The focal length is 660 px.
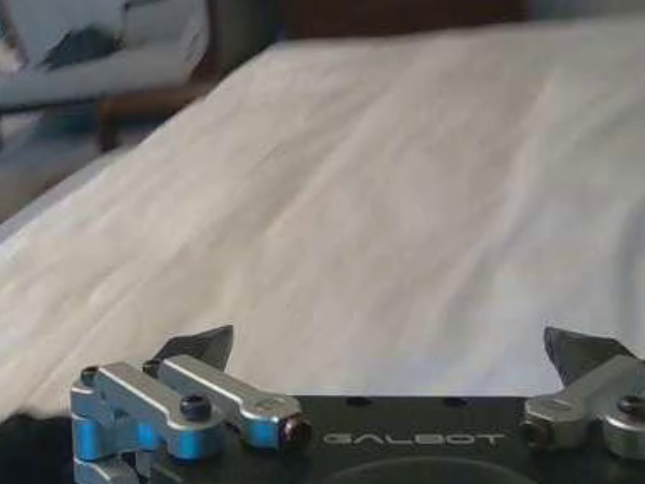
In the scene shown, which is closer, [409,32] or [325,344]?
[325,344]

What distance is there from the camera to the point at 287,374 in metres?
0.562

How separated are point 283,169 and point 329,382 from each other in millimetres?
456

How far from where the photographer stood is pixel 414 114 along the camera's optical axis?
1013 mm

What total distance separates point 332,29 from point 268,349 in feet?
8.746

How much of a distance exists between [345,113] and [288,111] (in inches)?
4.69

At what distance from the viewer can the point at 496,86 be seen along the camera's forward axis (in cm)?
107.0

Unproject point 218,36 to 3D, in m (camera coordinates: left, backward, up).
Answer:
(0.478, -2.988, 0.950)

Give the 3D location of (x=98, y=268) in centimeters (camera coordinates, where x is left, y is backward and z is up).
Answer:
(26.9, -80.9, -3.1)

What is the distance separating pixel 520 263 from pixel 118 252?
0.498 metres

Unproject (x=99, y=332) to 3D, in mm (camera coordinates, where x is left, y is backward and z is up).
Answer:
(222, -677, -90)

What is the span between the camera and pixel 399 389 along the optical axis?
1.721 ft

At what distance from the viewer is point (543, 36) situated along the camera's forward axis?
133.1 centimetres

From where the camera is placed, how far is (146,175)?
3.525ft

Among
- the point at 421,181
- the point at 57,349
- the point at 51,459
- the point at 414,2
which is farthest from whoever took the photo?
the point at 414,2

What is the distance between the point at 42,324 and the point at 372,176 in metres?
0.423

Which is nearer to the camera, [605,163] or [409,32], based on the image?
[605,163]

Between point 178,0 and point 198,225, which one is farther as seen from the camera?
point 178,0

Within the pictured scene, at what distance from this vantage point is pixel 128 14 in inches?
149.28

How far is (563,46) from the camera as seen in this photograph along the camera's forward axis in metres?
1.230

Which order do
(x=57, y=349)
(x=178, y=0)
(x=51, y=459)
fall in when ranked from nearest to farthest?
(x=51, y=459), (x=57, y=349), (x=178, y=0)

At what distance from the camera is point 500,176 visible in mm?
764

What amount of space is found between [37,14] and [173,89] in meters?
2.794
